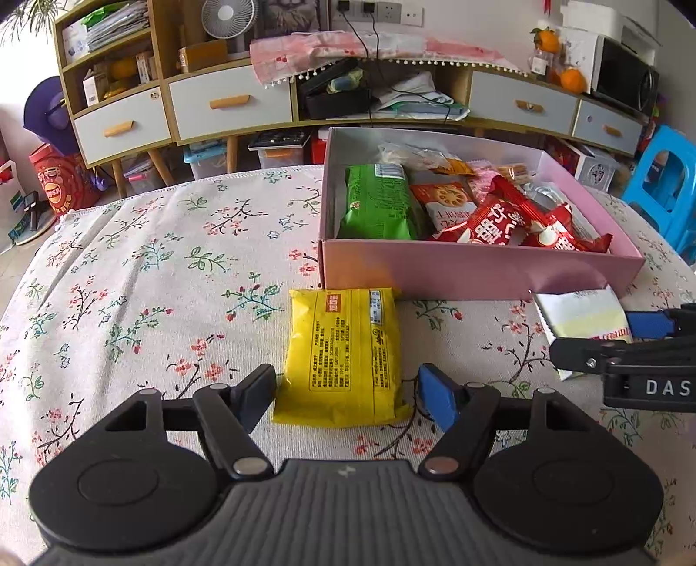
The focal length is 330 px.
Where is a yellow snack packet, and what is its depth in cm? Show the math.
Position in the image: (343, 356)
Opposite edges: (285, 359), (400, 357)
Span in the image = sqrt((400 - 285)^2 + (359 - 357)^2) = 115 px
Real span: about 5.4 cm
Depth = focal length * real span / span in the image = 330 * 5.4 / 115 = 15.5 cm
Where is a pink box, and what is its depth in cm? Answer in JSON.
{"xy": [473, 270], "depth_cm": 17.9}
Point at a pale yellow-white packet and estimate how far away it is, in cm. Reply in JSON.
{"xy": [583, 322], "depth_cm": 16.8}
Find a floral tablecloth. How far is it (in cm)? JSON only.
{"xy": [152, 283], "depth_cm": 21.0}
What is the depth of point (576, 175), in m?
1.02
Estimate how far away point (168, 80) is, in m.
0.69
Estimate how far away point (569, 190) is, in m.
0.26
